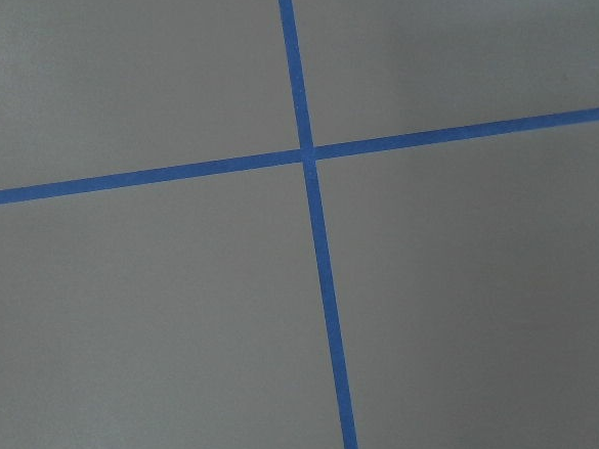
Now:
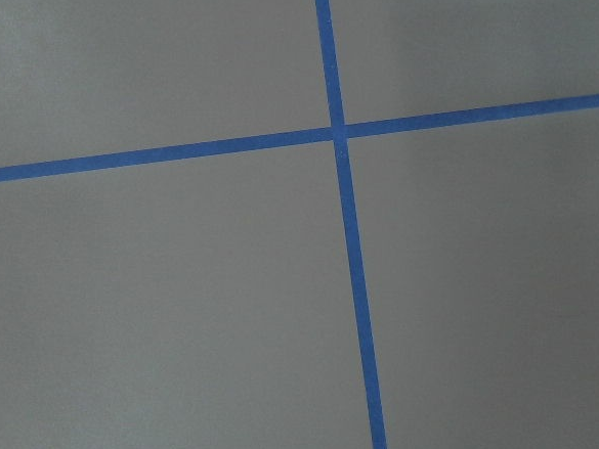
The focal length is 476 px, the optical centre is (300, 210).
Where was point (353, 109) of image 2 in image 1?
[322, 132]
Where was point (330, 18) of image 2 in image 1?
[297, 45]
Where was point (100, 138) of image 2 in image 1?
[75, 163]
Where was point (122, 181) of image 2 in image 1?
[97, 205]
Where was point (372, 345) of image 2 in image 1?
[343, 359]
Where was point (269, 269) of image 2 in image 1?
[242, 288]
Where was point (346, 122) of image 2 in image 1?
[315, 144]
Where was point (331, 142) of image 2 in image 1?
[300, 164]
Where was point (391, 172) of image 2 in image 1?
[359, 191]
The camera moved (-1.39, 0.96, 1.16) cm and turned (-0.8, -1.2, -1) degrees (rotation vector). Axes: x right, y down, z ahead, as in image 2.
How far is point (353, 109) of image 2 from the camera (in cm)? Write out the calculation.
Match in image 1: (322, 132)
Lens distortion: small
Without the rotation = (322, 132) rotated by (0.8, 1.2, 1) degrees = (333, 126)
Disparity in x = 333 - 353 = -20 px
Pixels from centre = 333 - 300 = 33 px
Depth = (focal length * move right - pixels from centre * move ahead) / disparity = (476 * (-1.39) - 33 * 1.16) / (-20) = (-661.64 - 38.28) / (-20) = -699.92 / (-20) = 35.0 cm
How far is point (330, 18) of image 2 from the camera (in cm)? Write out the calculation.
Match in image 1: (297, 45)
Lens distortion: small
Without the rotation = (297, 45) rotated by (0.8, 1.2, 1) degrees = (310, 38)
Disparity in x = 310 - 330 = -20 px
Pixels from centre = 310 - 300 = 10 px
Depth = (focal length * move right - pixels from centre * move ahead) / disparity = (476 * (-1.39) - 10 * 1.16) / (-20) = (-661.64 - 11.6) / (-20) = -673.24 / (-20) = 33.7 cm
